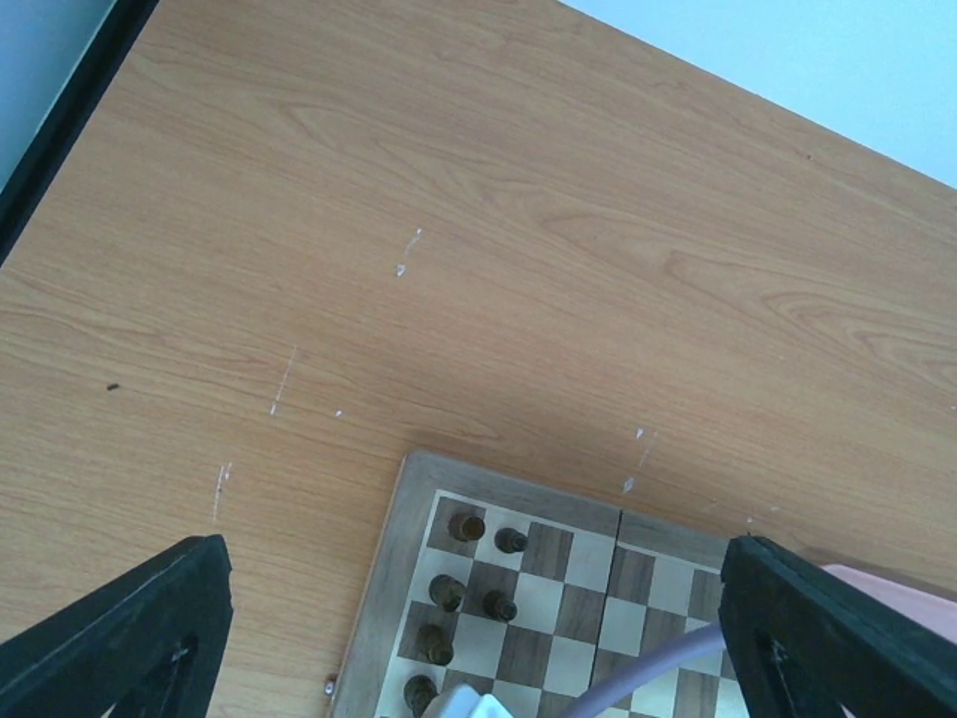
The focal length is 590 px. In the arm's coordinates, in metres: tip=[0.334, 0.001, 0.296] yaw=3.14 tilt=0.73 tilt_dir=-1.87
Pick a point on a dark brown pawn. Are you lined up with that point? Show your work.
Dark brown pawn: at (420, 691)
Going straight down, the gripper lands at: (360, 533)
Offset right in the image ≈ 0.033 m
Offset up in the image ≈ -0.082 m
Image right, in the arm's axes = (cos(yaw), sin(yaw)) = (cos(3.14), sin(3.14)) = (-1.000, 0.002)
Image up, in the arm's axes = (-sin(yaw), cos(yaw)) = (-0.002, -1.000)
Move = offset right × image right + offset up × image up = 0.033 × (-1.000, 0.002) + (-0.082) × (-0.002, -1.000) = (-0.033, 0.082) m
Goal = tip + move = (0.334, 0.001) + (-0.033, 0.082) = (0.301, 0.083) m
Length of the move = √((-0.033)² + 0.082²) = 0.088 m
Lined up (within 0.02 m)? 0.088 ≥ 0.02, so no
